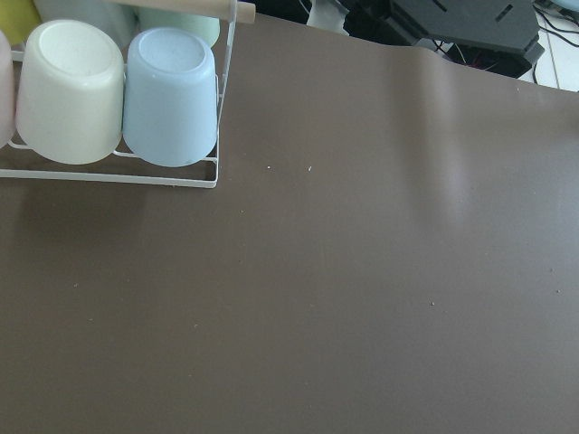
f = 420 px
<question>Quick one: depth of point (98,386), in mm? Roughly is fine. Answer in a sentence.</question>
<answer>The camera is separated from point (98,386) by 348 millimetres.</answer>
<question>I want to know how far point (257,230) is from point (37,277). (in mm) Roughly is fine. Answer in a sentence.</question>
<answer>Measured in 3D, the distance from point (257,230) to point (37,277) is 200 millimetres.</answer>
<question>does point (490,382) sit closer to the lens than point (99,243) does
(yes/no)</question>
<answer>No</answer>
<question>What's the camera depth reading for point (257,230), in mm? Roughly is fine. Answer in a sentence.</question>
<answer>Relative to the camera, point (257,230) sits at a depth of 428 millimetres.</answer>
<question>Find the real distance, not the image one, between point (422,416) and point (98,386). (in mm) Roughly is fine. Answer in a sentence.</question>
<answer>Going straight from point (422,416) to point (98,386) covers 301 millimetres.</answer>
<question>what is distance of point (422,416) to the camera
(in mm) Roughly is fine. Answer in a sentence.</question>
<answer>Point (422,416) is at a depth of 412 millimetres.</answer>
